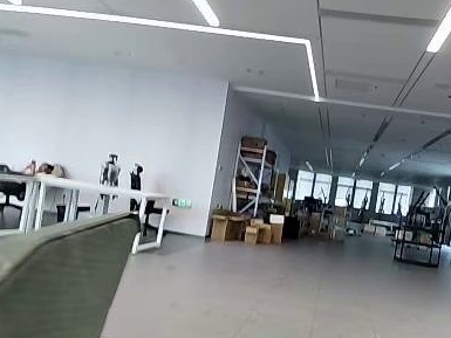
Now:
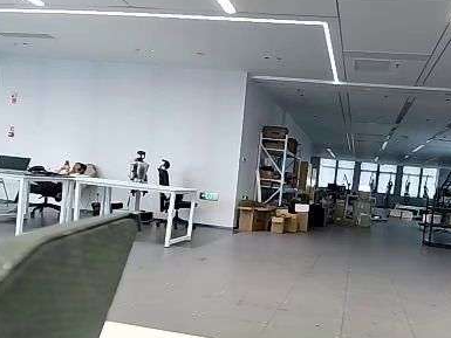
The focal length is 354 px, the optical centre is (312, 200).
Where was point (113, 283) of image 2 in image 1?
on the gripper
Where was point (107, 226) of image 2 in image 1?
on the gripper
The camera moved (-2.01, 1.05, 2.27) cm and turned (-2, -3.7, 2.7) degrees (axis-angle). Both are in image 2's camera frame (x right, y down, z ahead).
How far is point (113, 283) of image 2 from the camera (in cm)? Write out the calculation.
Match in image 1: it moves with the camera, so can't triangulate
Estimated depth ≈ 8.3 cm
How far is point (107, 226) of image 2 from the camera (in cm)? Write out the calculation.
Match in image 1: it moves with the camera, so can't triangulate
Estimated depth ≈ 7.7 cm
